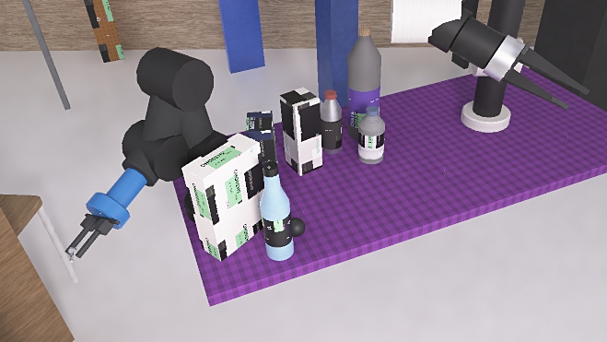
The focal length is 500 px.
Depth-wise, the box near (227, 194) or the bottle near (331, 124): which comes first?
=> It's the box.
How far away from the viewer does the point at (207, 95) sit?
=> The point at (207, 95) sits about 99.9 cm away.
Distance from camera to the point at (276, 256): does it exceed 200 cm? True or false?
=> False
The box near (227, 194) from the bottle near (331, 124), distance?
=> Around 41.5 cm, point to point.
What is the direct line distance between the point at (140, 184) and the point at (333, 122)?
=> About 52.7 cm apart.
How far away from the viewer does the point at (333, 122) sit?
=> Depth: 130.9 cm.
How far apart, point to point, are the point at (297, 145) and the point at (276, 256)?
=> Close to 30.9 cm.
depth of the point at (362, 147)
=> 130.4 cm from the camera.
